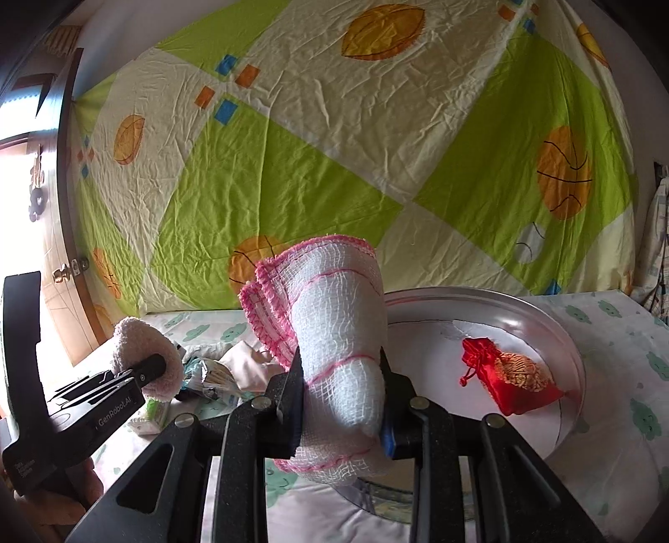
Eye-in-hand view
(1) What's nearer the camera in this picture, the surface at x=253, y=376 or the surface at x=118, y=261? Tell me briefly.
Solution: The surface at x=253, y=376, I think.
(2) Less than 18 in between the lens and the surface at x=369, y=130? (Y/N)
Solution: Y
(3) Which is more close to camera, the surface at x=391, y=442 or the surface at x=203, y=336? Answer in a sentence.
Solution: The surface at x=391, y=442 is closer to the camera.
(4) What is the true 3D distance from the surface at x=391, y=442 to the surface at x=369, y=130? Tell me briefly.
Solution: 14.2 in
(5) Find the depth of the surface at x=374, y=78. Answer in a sentence.
Solution: The camera is 10.7 in from the surface at x=374, y=78.
(6) the depth at the surface at x=432, y=136? Answer in a sentence.
Solution: It's 11.6 in away.
